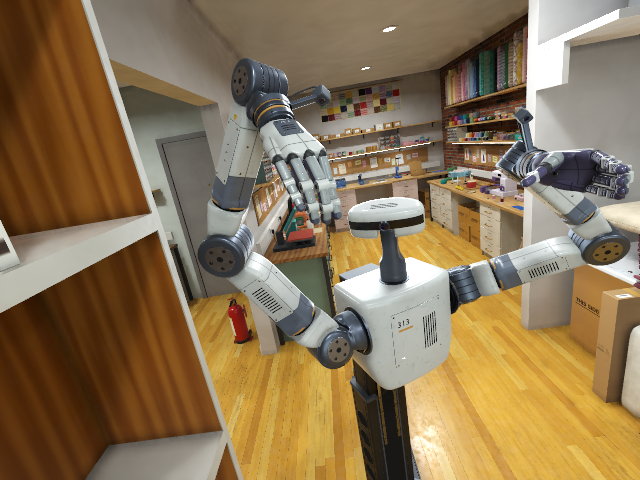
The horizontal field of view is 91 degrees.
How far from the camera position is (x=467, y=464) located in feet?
5.52

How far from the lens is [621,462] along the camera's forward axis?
1.57m

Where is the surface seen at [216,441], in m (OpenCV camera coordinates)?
(-0.258, 0.502, 0.783)

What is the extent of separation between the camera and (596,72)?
2.05 metres

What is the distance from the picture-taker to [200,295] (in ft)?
14.33

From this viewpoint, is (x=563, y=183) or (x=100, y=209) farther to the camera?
(x=100, y=209)

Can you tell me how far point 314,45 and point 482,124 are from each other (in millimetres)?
2909

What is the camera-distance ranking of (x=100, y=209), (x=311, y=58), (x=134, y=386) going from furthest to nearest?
(x=311, y=58), (x=134, y=386), (x=100, y=209)

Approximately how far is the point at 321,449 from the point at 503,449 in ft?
3.35

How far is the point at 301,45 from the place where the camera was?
10.559 ft

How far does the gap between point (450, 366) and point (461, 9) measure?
3.22 m

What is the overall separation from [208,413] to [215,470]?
4.84 inches

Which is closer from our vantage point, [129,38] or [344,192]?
[129,38]

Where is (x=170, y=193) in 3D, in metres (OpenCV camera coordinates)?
(-1.883, -0.586, 3.954)

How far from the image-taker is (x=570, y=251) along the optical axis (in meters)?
0.79

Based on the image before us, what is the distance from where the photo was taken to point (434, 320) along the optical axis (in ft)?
2.71

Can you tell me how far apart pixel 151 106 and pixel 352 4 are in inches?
100.09

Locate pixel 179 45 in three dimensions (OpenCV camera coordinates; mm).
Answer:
(-776, -1074, 1734)

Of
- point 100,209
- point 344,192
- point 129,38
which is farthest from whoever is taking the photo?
point 344,192

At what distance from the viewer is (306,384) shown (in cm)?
244.4

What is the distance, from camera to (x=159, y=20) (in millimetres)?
1536

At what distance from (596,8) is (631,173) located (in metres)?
2.36

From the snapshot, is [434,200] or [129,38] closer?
[129,38]
